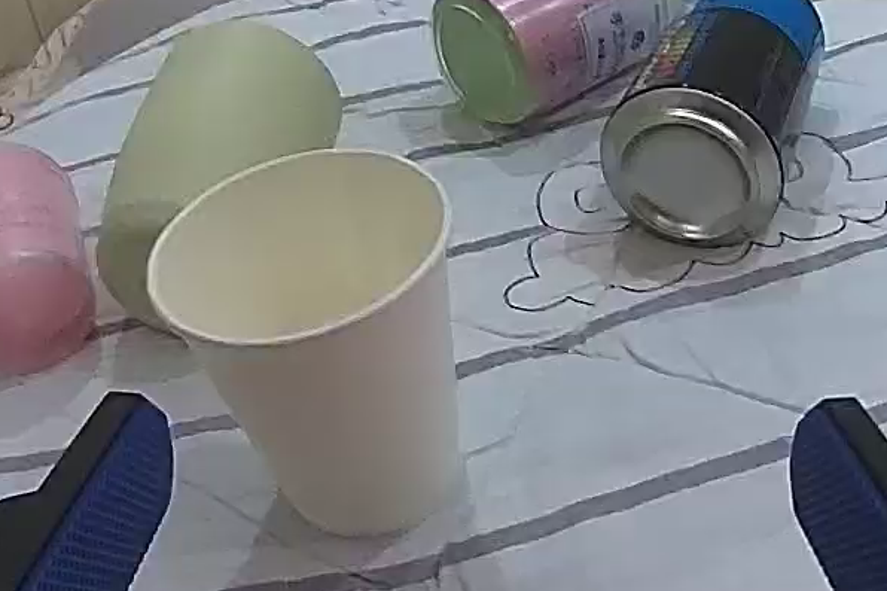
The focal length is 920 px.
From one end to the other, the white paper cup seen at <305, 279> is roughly 9.7 cm.
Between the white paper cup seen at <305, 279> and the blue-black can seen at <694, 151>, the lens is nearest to the white paper cup.
